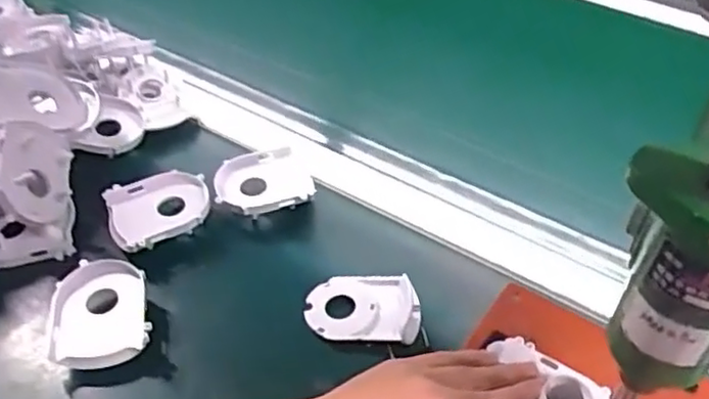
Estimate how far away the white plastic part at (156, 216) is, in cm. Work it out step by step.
Endpoints: (108, 222), (210, 197)
True size ~ 8.7 cm
Size in the image = sqrt((210 - 108)**2 + (222 - 197)**2) = 105 px
Focal length ~ 700 px
Distance = focal length * true size / size in the image = 700 * 8.7 / 105 = 58.0 cm
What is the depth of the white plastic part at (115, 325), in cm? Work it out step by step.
Endpoints: (100, 259), (100, 368)
True size ~ 8.0 cm
Size in the image = 368 - 259 = 109 px
Distance = focal length * true size / size in the image = 700 * 8.0 / 109 = 51.4 cm
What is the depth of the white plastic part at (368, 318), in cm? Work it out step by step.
Endpoints: (303, 312), (421, 312)
True size ~ 8.9 cm
Size in the image = 421 - 303 = 118 px
Distance = focal length * true size / size in the image = 700 * 8.9 / 118 = 52.8 cm
